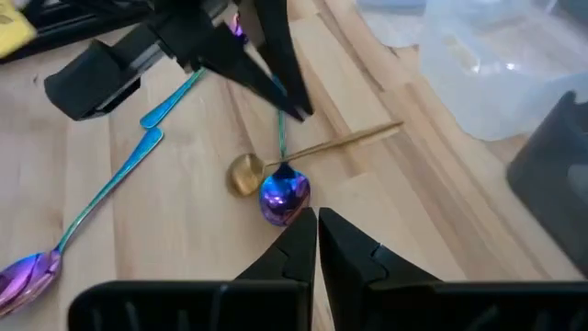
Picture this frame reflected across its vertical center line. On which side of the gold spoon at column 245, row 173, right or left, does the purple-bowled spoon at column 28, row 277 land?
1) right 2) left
1
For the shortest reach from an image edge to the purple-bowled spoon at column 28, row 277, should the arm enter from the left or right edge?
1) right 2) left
2
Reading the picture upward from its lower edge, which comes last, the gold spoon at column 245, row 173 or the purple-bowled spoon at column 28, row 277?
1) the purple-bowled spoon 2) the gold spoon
2
